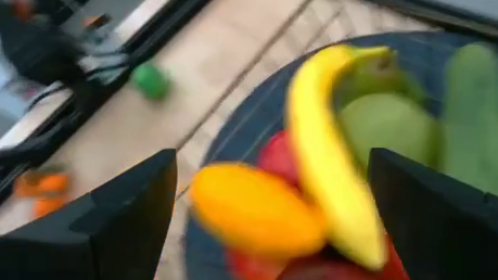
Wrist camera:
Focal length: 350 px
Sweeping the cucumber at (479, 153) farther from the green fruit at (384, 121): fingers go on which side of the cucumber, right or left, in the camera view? left
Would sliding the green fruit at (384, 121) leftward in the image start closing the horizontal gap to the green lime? yes
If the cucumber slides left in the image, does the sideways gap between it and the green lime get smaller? yes
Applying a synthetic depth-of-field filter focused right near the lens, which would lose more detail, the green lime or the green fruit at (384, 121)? the green lime
